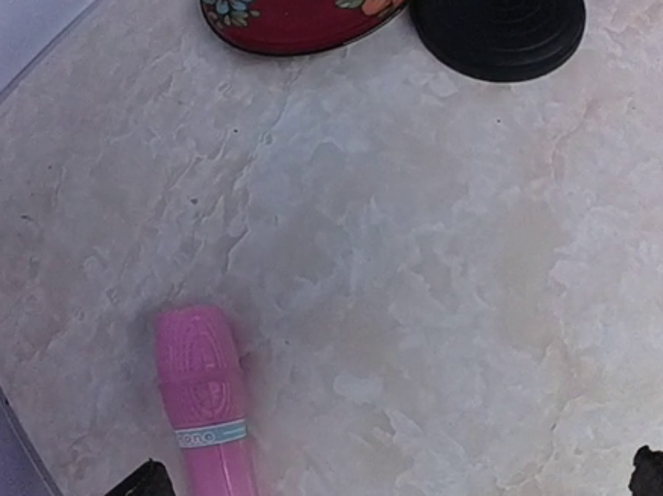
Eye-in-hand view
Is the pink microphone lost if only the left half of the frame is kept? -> no
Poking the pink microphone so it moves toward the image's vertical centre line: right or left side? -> left
